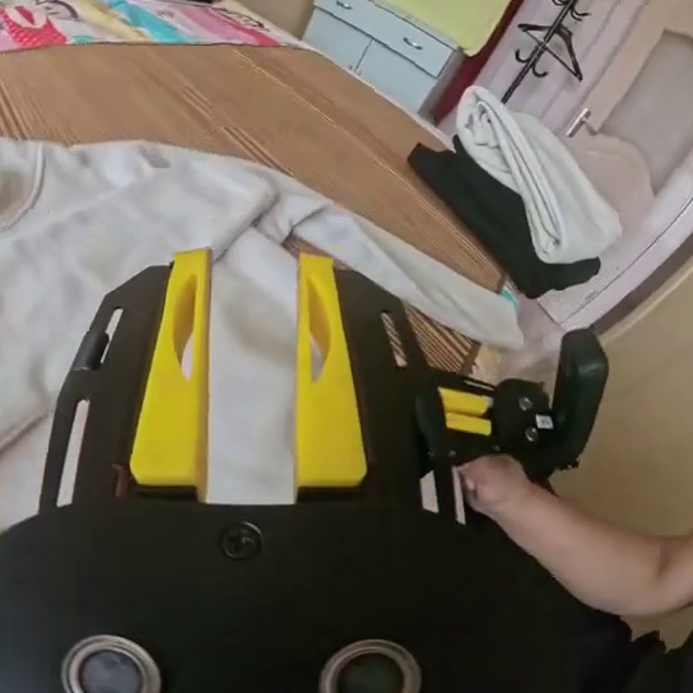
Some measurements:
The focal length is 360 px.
For this image, determine the depth of the point at (442,63). Report lengths in m. Digits only.
Answer:
1.49
Depth estimate for the point at (543,259), please. Report lengths in m. Digits only.
Answer:
0.59
Quick one: the point at (359,63) or the point at (12,384), which is farther out from the camera?
Answer:
point at (359,63)
Where along the depth axis is the point at (451,3), counting from the camera? Report lengths in m. Digits only.
Answer:
1.35
Not the pixel distance, the real one: how far is the point at (442,63) from the point at (263,135)? Report lengths in m. Digits only.
Answer:
1.64
camera to the point at (263,135) distance pls
Report lengths in m. Digits only.
Answer:
0.49
depth of the point at (536,84)
Report lengths in m. Digits only.
Answer:
1.65
